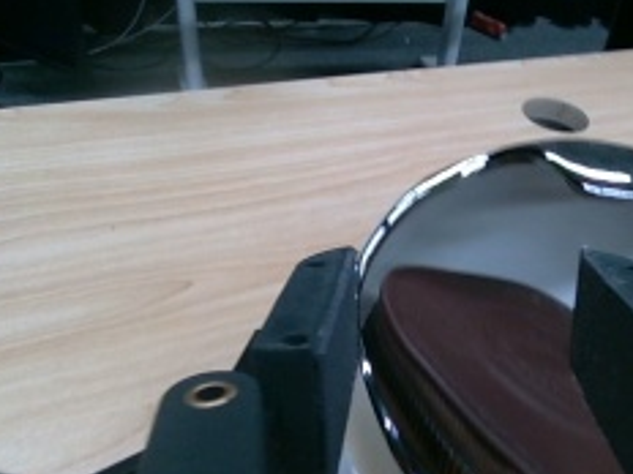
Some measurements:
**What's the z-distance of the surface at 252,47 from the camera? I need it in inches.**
76.0 inches

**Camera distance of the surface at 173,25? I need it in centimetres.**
184.1 centimetres

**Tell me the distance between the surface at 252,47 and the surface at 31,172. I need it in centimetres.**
169.1 centimetres

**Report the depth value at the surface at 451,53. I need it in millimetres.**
1781 millimetres

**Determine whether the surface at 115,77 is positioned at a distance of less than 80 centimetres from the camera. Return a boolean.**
false

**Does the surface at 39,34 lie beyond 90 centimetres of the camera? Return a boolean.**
true

